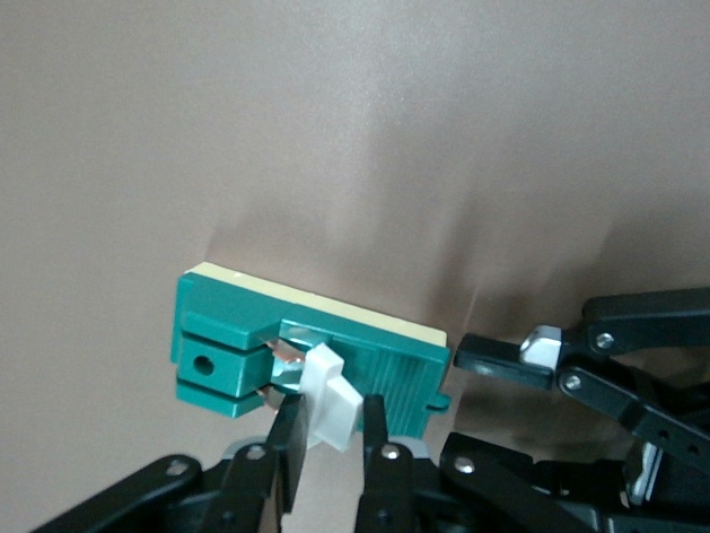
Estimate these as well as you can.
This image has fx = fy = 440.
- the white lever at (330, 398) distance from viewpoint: 15.7 centimetres.
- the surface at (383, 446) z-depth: 12.0 centimetres.
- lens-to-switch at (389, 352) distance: 16.8 centimetres.
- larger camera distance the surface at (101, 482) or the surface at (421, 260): The surface at (101, 482).
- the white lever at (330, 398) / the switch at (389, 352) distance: 2.9 centimetres.
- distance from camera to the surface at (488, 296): 18.3 centimetres.
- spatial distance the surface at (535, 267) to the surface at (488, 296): 2.2 centimetres.
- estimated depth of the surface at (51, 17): 18.9 centimetres.
